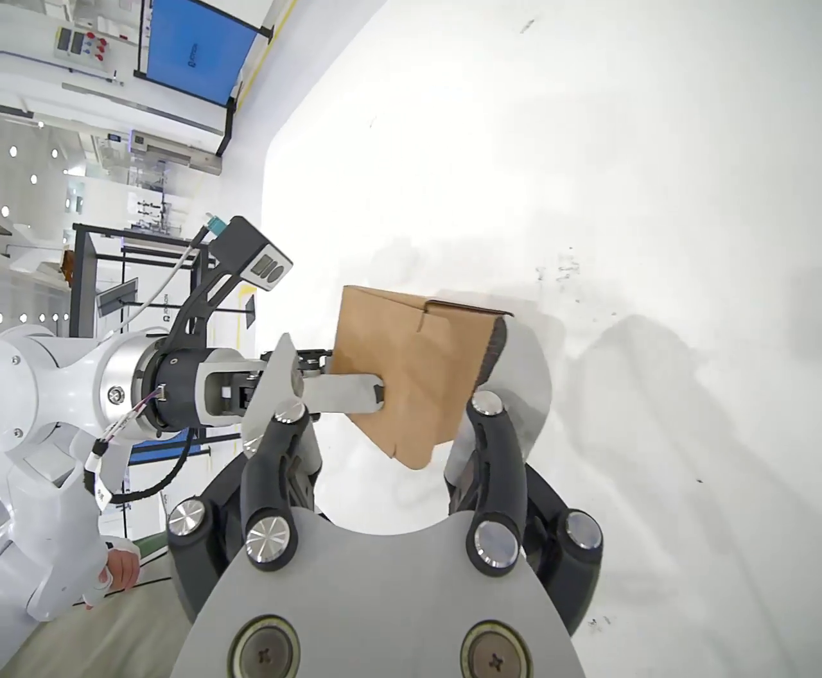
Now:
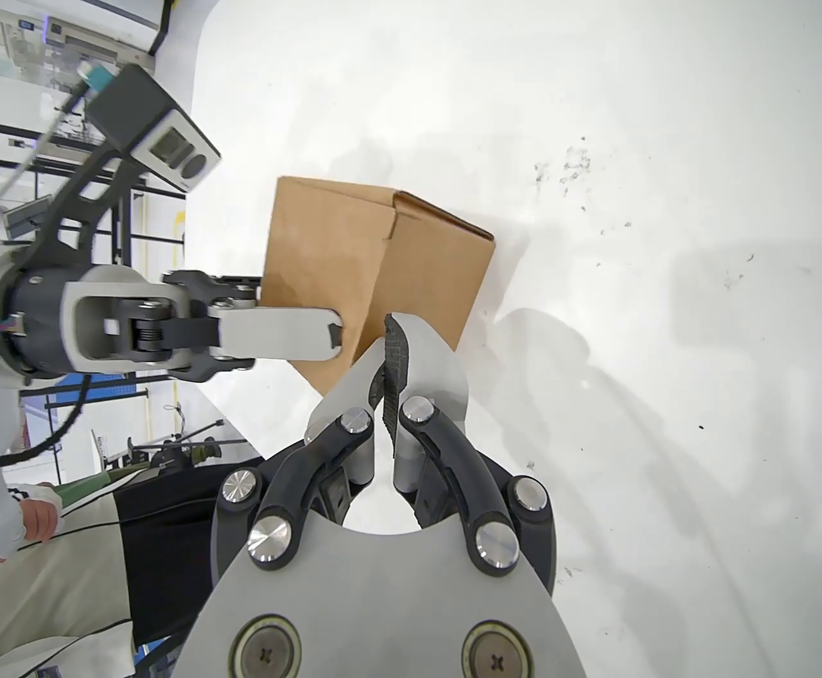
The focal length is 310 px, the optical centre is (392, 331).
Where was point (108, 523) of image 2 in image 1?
hidden
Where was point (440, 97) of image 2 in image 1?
[460, 214]
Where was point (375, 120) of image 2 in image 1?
[411, 229]
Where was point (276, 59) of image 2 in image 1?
[331, 178]
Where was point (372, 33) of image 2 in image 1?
[405, 164]
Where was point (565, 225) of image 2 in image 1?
[564, 313]
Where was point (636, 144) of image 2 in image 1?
[611, 251]
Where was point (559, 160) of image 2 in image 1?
[554, 264]
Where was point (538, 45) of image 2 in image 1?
[530, 177]
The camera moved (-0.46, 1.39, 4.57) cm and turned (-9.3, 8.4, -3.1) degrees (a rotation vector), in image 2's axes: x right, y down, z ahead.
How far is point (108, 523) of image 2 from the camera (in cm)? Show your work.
Match in image 1: hidden, so can't triangulate
Depth: about 58.3 cm
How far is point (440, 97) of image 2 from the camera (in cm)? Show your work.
Match in image 1: (460, 214)
Lens distortion: too large to triangulate
Depth: about 17.2 cm
